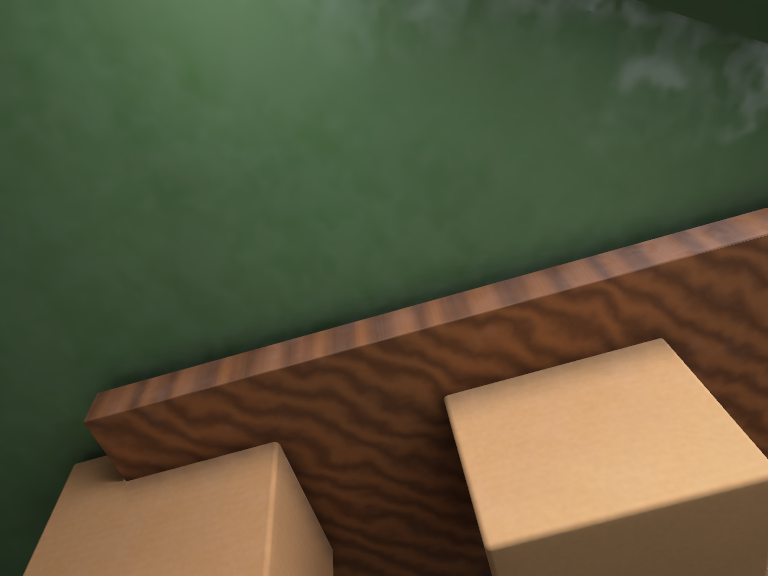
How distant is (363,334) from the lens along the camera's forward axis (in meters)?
0.65

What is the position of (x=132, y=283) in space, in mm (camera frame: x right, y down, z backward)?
(-276, -5, -650)

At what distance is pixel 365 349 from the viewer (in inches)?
25.19

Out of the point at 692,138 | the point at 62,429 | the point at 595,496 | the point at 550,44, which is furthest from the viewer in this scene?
the point at 62,429

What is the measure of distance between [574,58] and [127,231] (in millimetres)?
484

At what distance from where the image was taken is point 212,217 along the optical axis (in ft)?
2.04

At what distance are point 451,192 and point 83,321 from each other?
436 mm

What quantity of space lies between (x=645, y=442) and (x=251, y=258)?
1.446 ft

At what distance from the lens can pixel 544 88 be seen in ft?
1.92

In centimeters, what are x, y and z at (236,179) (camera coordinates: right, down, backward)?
(-15.0, -11.0, -60.3)

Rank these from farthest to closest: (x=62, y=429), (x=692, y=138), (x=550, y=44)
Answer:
(x=62, y=429) → (x=692, y=138) → (x=550, y=44)

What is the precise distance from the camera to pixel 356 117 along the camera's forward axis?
1.912 ft

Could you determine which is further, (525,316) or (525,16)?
(525,316)

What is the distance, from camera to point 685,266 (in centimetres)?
62.5

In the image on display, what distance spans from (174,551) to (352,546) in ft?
0.92

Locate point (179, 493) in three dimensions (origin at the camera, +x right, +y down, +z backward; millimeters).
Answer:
(-229, 231, -664)

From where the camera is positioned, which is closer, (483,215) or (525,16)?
(525,16)

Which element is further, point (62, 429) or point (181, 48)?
point (62, 429)

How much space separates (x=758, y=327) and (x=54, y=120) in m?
0.78

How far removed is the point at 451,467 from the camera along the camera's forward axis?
2.445ft

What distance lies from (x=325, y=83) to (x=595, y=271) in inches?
13.49

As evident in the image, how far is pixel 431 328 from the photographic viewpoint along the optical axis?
0.63m

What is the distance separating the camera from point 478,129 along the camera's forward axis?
601 mm
